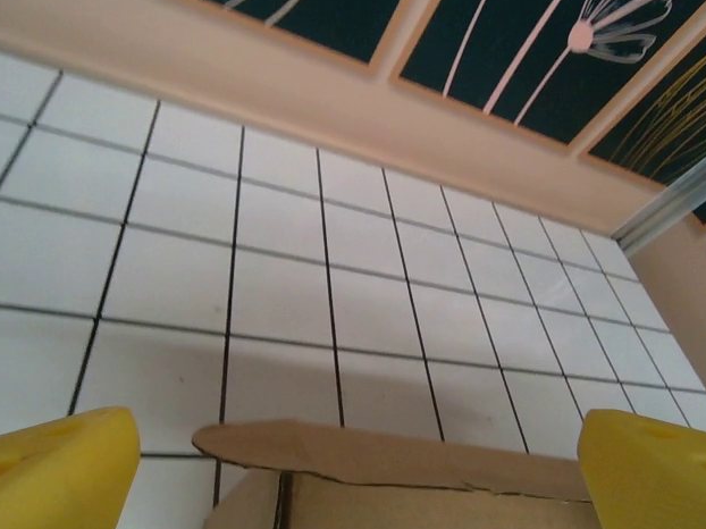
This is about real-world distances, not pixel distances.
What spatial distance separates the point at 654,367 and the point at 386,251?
431 mm

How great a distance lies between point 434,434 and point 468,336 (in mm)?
136

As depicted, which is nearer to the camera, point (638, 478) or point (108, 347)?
point (638, 478)

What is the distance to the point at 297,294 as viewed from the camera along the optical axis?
1.443ft

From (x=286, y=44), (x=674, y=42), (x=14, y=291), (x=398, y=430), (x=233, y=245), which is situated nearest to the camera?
(x=14, y=291)

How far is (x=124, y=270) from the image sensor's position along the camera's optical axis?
1.234ft

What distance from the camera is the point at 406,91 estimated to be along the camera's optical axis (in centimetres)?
59.6

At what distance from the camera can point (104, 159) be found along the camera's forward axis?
43.9cm

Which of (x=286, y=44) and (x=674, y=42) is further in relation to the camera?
(x=674, y=42)

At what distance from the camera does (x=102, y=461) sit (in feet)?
0.269

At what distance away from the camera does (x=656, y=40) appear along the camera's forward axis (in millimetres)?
579

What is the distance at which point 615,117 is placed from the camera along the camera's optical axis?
26.28 inches

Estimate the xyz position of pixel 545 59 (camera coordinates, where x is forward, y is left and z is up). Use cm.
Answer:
(58.4, -25.2, 26.8)

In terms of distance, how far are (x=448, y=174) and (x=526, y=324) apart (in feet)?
0.872

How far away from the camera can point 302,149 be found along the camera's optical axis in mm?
588

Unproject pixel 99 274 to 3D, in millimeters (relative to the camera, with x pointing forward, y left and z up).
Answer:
(364, 207, -8)

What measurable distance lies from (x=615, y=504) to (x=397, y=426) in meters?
0.329

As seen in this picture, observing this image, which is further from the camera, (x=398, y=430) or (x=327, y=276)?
(x=327, y=276)

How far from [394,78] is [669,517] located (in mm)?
582

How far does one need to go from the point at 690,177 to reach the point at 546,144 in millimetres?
298

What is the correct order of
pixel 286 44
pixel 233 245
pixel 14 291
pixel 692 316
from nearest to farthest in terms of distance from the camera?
pixel 14 291
pixel 233 245
pixel 286 44
pixel 692 316

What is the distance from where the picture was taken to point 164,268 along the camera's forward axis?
15.47 inches

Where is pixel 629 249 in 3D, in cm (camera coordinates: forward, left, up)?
(86.6, -53.7, 3.0)
